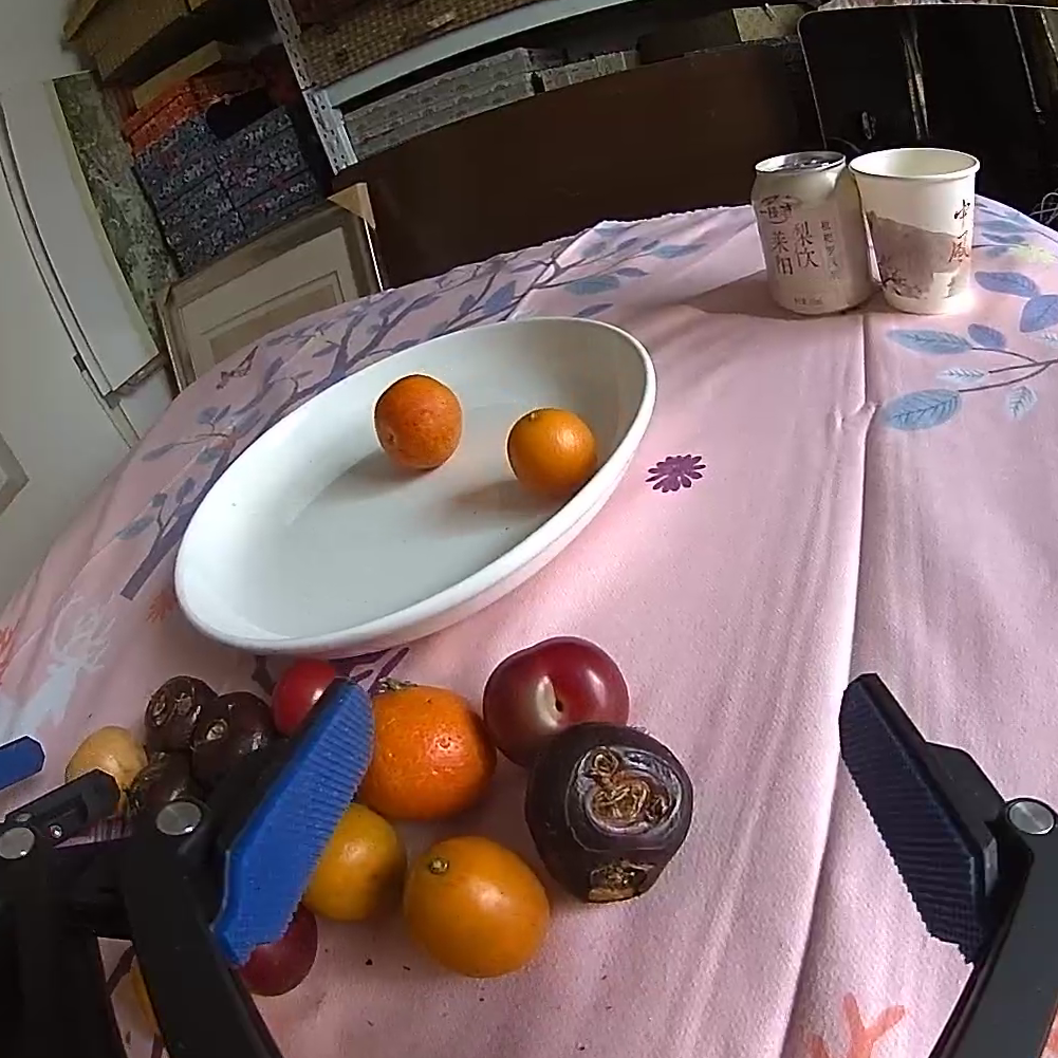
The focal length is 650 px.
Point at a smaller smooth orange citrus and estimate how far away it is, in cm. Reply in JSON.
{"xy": [549, 448], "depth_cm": 26.3}
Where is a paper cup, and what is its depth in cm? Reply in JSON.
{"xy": [919, 195], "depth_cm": 27.3}
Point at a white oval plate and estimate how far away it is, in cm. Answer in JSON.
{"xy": [326, 548], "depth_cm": 30.3}
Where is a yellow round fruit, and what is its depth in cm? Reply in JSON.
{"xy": [354, 882], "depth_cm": 14.2}
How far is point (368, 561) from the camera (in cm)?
28.3
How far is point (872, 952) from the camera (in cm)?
11.5
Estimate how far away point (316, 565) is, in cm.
29.3
